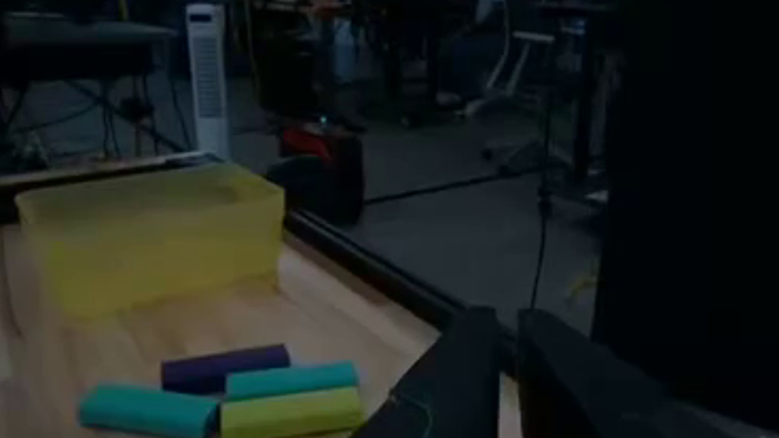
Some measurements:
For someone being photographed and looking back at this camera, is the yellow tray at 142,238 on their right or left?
Right
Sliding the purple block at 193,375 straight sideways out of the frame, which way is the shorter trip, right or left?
Left
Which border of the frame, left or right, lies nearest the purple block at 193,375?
Left
